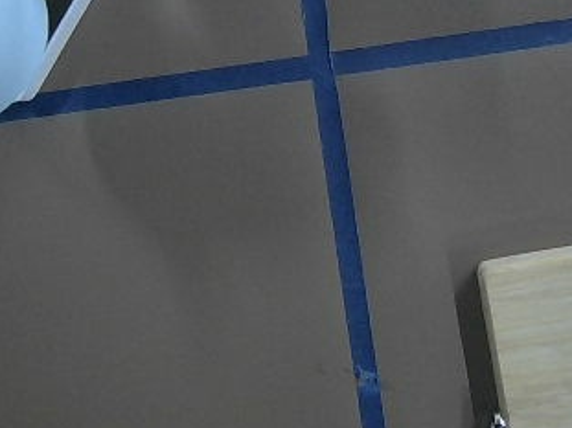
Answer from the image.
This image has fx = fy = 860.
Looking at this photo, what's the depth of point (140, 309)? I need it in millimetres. 373 millimetres.
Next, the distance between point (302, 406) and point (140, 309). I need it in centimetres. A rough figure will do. 8 centimetres.
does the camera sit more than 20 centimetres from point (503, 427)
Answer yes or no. Yes.
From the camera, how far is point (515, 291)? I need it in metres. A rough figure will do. 0.34 metres.
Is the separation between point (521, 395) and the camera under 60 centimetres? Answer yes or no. Yes.
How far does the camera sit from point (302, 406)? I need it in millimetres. 370 millimetres.
